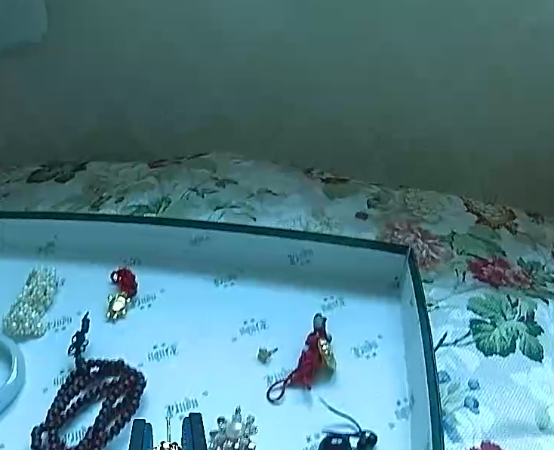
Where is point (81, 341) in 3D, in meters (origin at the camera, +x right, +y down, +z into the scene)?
(-0.114, 0.067, 0.248)

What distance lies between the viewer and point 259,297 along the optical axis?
1.017ft

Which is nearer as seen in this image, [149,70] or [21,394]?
[21,394]

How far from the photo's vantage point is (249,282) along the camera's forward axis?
0.322 m

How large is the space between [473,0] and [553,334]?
1.173 feet

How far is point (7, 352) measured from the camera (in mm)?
243

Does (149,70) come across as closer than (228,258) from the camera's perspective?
No

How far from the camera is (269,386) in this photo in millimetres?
250

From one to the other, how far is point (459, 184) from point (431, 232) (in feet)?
0.548

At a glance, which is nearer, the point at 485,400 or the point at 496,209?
the point at 485,400

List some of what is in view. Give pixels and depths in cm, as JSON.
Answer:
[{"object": "tiny gold stud", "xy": [266, 353], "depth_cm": 26.5}]

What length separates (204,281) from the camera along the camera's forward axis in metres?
0.320

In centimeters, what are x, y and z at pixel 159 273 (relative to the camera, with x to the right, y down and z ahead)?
(-8.4, 3.4, 32.3)

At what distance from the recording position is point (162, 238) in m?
0.329

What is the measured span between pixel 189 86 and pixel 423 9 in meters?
0.284

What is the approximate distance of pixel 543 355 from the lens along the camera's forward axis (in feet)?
0.949

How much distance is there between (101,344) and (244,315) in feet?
0.305

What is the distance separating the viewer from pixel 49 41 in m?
0.483
